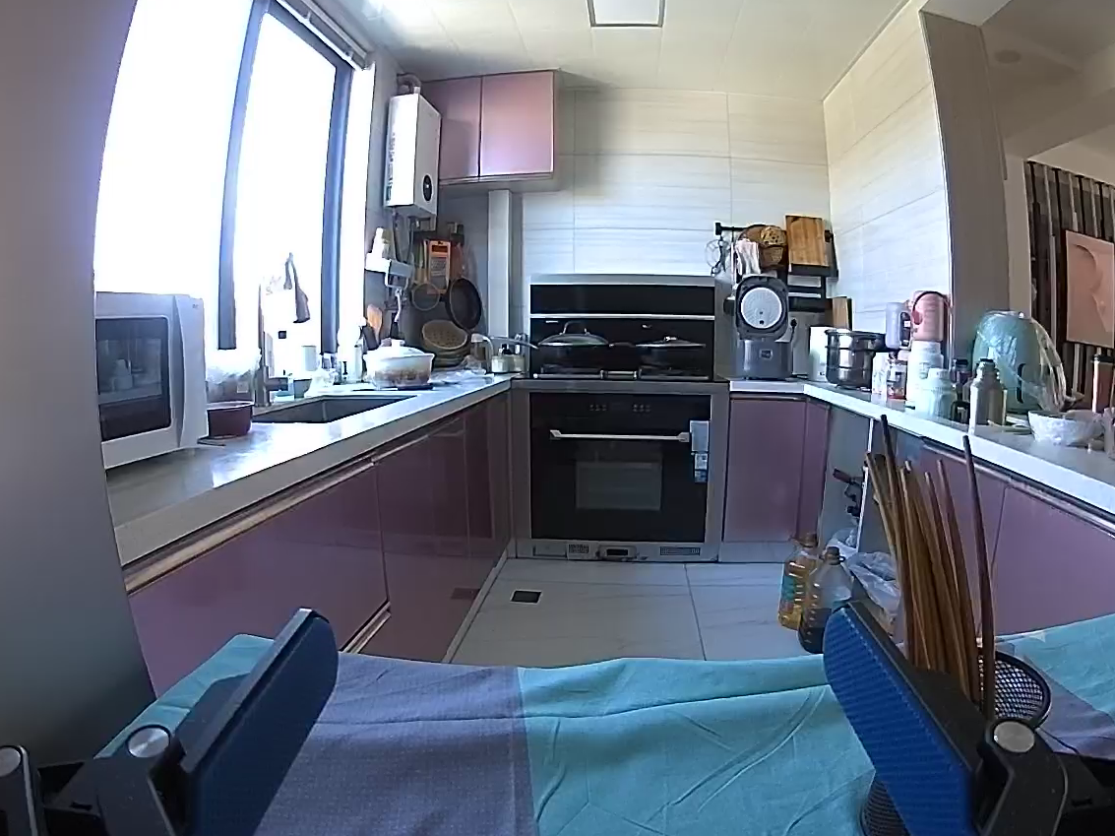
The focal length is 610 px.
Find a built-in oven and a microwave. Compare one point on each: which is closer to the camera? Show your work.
Built-in oven: pixel (624, 477), depth ~ 250.4 cm
Microwave: pixel (149, 335), depth ~ 69.6 cm
Compare the depths: 69.6 < 250.4
Closer to the camera: microwave
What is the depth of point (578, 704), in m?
0.389
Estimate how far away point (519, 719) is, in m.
0.371
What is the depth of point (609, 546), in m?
2.555
